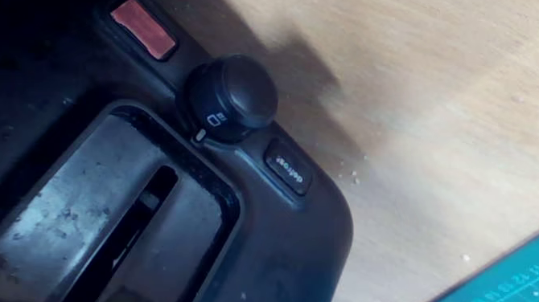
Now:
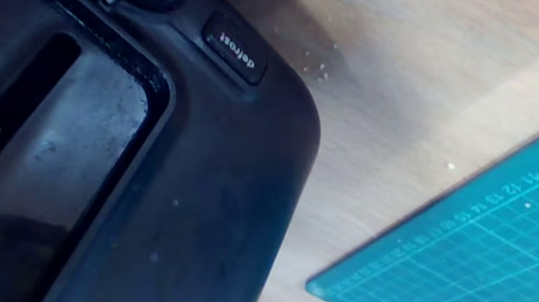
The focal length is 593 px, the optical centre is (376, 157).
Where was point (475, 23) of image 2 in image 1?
[480, 141]
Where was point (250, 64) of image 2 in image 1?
[299, 179]
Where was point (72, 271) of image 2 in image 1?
out of view
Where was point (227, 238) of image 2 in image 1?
out of view
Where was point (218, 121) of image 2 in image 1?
[275, 227]
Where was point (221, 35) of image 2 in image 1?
[277, 158]
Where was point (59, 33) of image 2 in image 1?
[163, 166]
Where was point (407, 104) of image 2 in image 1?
[426, 204]
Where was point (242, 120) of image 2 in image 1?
[293, 224]
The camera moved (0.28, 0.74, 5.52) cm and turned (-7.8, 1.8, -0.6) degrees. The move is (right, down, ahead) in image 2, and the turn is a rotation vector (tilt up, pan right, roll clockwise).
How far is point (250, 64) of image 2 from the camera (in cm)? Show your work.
In image 1: (299, 179)
Lens distortion: small
Corrected for the turn = (299, 179) rotated by (7.8, -1.8, 0.6) degrees = (280, 97)
Shift in y = 97 − 64 = 33 px
Pixels from centre = 97 − 157 = -60 px
Depth = (focal length × move down − pixels from centre × move ahead) ÷ shift = (593 × 0.74 − (-60) × 5.52) ÷ 33 = (438.82 − (-331.2)) ÷ 33 = 770.02 ÷ 33 = 23.3 cm
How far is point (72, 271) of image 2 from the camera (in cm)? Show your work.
In image 1: out of view, so can't triangulate
Depth ≈ 17.1 cm
